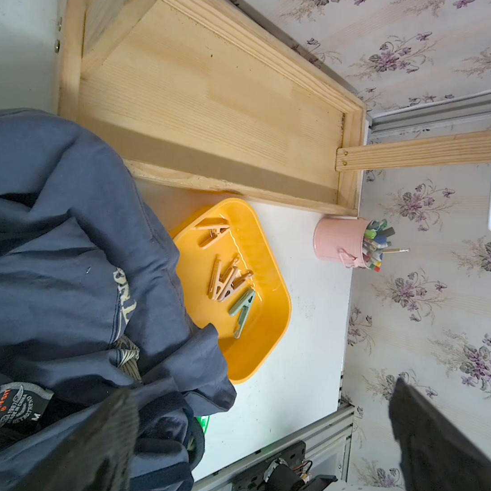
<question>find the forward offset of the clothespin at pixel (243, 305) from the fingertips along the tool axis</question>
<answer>0.338 meters</answer>
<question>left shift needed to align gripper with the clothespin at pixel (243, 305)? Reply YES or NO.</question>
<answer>YES</answer>
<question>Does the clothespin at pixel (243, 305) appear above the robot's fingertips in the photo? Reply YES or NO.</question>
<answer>YES</answer>
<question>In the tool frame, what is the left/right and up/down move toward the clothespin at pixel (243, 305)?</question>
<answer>left: 0.040 meters; down: 0.244 meters</answer>
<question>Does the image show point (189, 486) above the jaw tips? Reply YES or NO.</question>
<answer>NO</answer>
